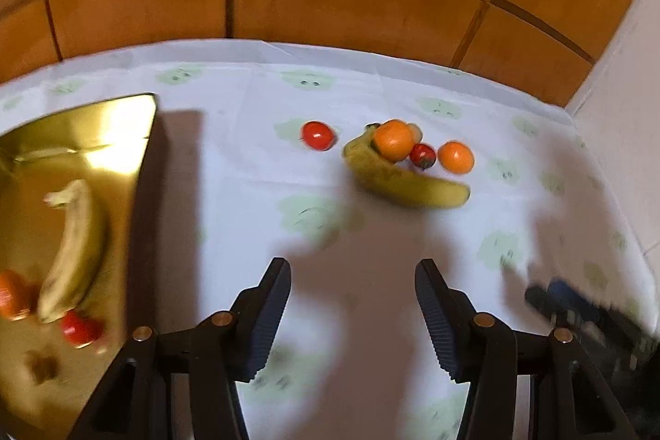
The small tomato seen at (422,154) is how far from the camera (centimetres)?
About 27.5 centimetres from the camera.
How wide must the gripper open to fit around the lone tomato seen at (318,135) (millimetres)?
Maybe 33 millimetres.
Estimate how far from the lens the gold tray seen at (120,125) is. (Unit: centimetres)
16.5 centimetres.
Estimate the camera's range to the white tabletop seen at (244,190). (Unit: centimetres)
It's 22.2 centimetres away.
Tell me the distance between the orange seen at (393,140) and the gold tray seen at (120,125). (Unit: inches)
Approximately 9.6 inches.
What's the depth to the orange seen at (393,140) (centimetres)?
25.9 centimetres, roughly.
